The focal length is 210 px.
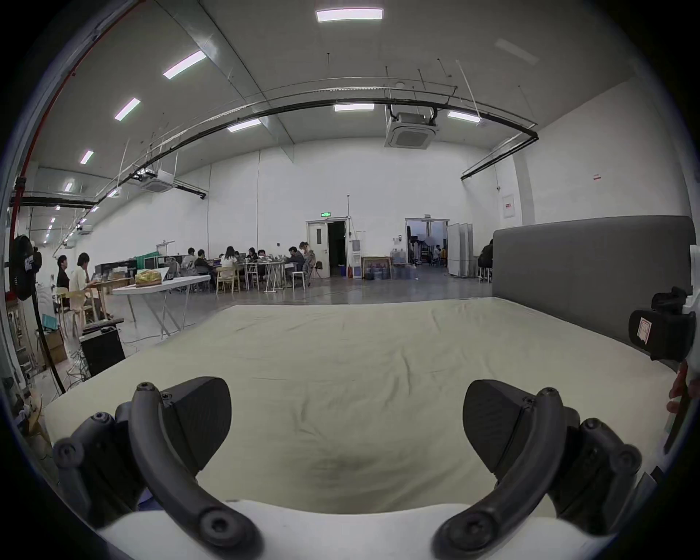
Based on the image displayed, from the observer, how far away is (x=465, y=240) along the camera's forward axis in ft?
20.17

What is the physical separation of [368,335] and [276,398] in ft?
1.55

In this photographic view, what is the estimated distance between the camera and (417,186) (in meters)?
7.07

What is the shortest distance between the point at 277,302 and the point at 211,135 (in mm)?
6506

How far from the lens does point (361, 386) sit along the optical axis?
484mm

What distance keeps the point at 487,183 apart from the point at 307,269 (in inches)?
316.51

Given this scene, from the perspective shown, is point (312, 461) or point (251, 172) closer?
point (312, 461)

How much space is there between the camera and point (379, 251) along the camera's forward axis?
740.7cm

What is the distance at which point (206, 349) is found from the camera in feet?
2.18

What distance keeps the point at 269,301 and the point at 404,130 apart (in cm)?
450.1

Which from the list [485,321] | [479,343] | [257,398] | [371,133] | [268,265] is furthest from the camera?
[371,133]

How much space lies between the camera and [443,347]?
65.9 cm

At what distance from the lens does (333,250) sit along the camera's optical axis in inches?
307.58

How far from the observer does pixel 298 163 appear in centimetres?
703.2

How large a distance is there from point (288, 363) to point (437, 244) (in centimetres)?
860.9

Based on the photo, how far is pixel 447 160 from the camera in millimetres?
6840

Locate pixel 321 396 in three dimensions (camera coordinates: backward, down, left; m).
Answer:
(-0.445, 0.277, 0.069)

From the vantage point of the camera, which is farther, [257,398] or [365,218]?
[365,218]

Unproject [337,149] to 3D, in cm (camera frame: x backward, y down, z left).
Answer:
(-693.4, -504.7, 50.4)

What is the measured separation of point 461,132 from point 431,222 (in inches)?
155.14

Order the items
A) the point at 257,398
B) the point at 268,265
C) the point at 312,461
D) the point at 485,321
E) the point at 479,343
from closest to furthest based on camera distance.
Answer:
1. the point at 312,461
2. the point at 257,398
3. the point at 479,343
4. the point at 485,321
5. the point at 268,265

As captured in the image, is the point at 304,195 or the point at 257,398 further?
the point at 304,195

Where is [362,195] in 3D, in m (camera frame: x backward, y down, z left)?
(-7.177, -3.130, -0.441)
